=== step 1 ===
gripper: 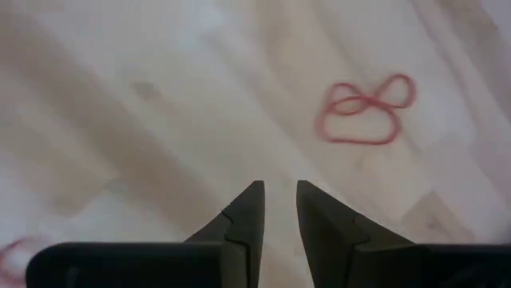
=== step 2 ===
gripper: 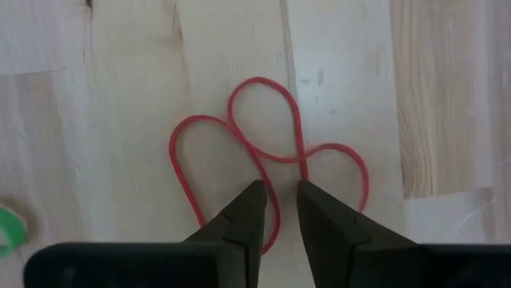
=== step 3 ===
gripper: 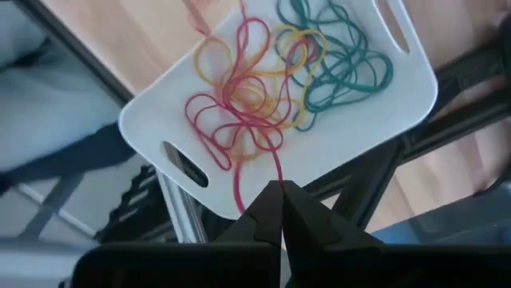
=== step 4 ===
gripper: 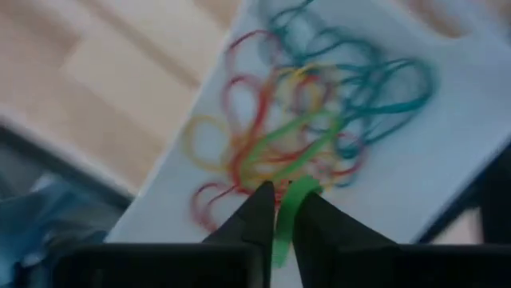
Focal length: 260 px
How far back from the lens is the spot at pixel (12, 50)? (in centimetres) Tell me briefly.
Looks like 16.1 centimeters.
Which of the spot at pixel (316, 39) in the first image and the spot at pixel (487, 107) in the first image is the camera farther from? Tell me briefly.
The farther one is the spot at pixel (487, 107) in the first image.
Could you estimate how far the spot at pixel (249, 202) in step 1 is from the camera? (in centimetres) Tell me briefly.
Looks like 8.1 centimeters.
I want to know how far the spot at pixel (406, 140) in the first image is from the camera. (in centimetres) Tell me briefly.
I'd say 21.4 centimeters.
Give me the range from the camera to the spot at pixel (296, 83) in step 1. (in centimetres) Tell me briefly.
19.2 centimeters or so.
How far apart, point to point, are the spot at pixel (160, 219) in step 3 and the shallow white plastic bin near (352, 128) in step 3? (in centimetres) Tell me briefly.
27.4 centimeters or so.
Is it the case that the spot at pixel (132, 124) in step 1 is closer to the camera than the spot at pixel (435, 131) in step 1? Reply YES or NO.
YES
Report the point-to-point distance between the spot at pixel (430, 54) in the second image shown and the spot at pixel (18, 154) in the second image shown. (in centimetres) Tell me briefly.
Just about 17.6 centimeters.
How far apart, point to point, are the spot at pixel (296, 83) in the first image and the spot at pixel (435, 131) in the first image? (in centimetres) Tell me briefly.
Around 12.9 centimeters, point to point.
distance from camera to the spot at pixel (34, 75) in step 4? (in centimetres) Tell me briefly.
About 16.6 centimeters from the camera.
